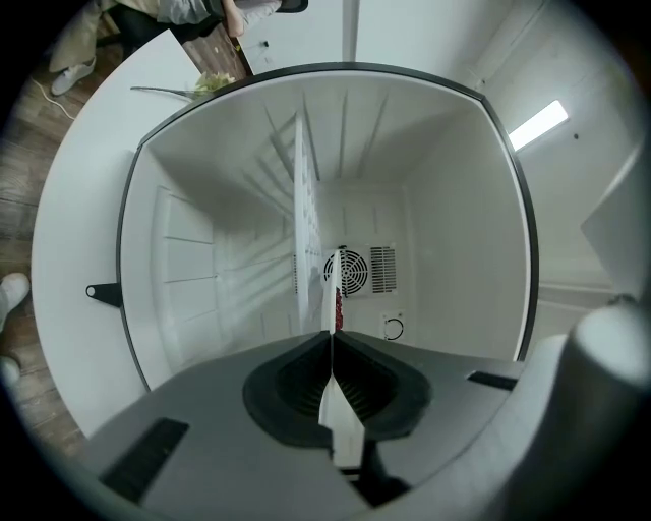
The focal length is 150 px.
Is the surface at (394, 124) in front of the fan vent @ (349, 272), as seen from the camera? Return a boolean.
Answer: True
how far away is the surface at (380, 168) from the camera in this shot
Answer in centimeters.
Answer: 22.0
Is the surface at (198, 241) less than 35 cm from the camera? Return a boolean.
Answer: True
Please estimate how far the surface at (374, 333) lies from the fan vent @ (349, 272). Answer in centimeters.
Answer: 13.2
